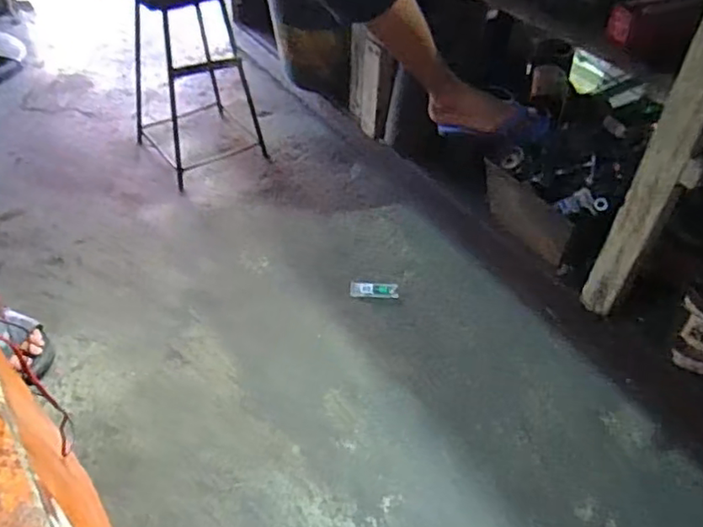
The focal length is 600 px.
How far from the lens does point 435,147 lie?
147.2 centimetres

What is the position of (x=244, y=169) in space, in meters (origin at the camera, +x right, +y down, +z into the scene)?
(-0.280, -0.245, 1.599)

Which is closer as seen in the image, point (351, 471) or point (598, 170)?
point (351, 471)

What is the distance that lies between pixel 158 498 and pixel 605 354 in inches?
33.63

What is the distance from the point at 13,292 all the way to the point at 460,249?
97.1cm

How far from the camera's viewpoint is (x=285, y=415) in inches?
41.82

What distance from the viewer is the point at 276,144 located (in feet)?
5.481

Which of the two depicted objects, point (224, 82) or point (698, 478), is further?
point (224, 82)

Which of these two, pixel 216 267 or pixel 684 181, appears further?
pixel 216 267

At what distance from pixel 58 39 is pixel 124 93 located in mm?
476

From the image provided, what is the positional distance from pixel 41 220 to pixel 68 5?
47.43 inches

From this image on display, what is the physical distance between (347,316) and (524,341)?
0.364m

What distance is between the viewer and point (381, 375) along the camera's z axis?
1.117m

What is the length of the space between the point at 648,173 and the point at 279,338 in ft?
2.381

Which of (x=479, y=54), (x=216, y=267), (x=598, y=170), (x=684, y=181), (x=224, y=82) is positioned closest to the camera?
(x=684, y=181)

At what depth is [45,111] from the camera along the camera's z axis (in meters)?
1.839

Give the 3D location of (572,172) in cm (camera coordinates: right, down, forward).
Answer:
(44.0, -18.0, 117.6)

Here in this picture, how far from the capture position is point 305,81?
175.7cm

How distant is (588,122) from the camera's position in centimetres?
128.8

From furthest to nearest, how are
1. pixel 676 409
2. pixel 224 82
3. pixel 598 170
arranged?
1. pixel 224 82
2. pixel 598 170
3. pixel 676 409

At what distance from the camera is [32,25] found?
2.216 metres

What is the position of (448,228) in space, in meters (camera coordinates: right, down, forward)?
(0.232, -0.082, 1.421)

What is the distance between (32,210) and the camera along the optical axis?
1506 mm
